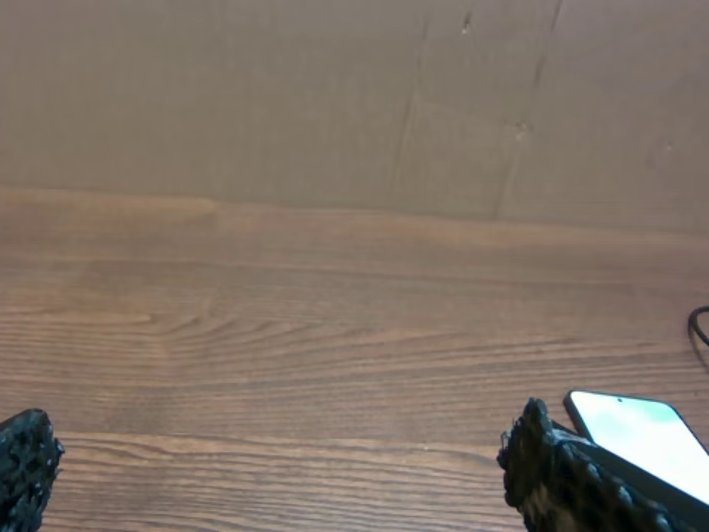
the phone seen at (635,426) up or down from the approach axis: down
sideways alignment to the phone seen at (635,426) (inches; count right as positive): 9.3
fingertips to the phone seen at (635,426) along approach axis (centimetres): 17.2
